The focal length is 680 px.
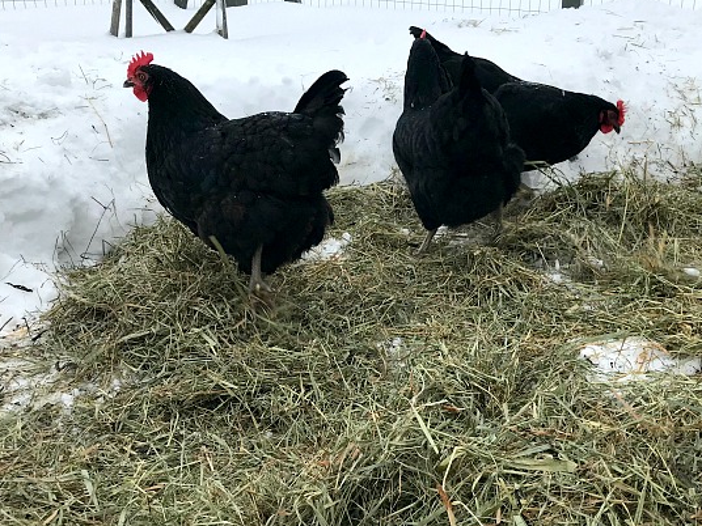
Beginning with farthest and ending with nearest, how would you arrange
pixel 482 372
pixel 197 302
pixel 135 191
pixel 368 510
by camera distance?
pixel 135 191 > pixel 197 302 > pixel 482 372 > pixel 368 510

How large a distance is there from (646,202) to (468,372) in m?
1.99

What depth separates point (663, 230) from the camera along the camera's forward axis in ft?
12.1

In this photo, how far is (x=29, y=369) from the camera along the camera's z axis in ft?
9.76

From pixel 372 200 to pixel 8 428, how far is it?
2.57 m

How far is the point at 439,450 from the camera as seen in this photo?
215cm

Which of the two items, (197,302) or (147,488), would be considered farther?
(197,302)

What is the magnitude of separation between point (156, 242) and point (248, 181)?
1006 mm

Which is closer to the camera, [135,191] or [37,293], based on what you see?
[37,293]

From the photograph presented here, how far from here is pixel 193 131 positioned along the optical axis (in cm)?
335

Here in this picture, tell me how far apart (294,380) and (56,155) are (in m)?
2.15

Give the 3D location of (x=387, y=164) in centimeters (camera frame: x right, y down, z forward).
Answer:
(26, -69, 481)

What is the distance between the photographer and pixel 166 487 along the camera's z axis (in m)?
2.28

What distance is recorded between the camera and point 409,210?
4.46 m

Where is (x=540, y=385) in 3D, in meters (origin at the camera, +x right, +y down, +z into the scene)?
(0.70, 0.46, 2.47)

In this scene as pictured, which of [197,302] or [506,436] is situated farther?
[197,302]

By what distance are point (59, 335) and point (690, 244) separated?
3.20 m

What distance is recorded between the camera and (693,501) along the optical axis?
74.0 inches

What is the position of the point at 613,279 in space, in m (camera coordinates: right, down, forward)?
(1.31, 0.08, 3.30)

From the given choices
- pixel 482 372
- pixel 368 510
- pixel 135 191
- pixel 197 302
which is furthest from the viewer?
pixel 135 191

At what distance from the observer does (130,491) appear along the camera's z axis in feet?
7.46

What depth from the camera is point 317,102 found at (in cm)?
329

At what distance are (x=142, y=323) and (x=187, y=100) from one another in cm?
109
